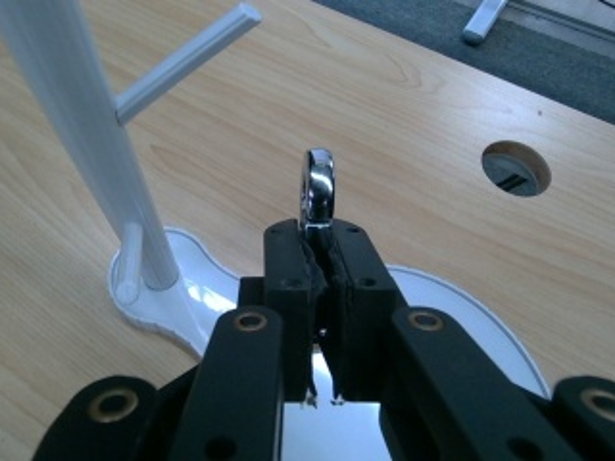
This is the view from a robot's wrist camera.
Could you estimate how far the surface at [143, 239] is from the camera? 0.178 m
Which is farther out, the surface at [523, 54] or the surface at [241, 254]? the surface at [523, 54]
Depth of the surface at [64, 346] from the viewer? 0.217 m
How far back from the lens is the surface at [47, 241]? 0.244 m
Estimate how far from the lens the surface at [352, 104] is. 0.325 m
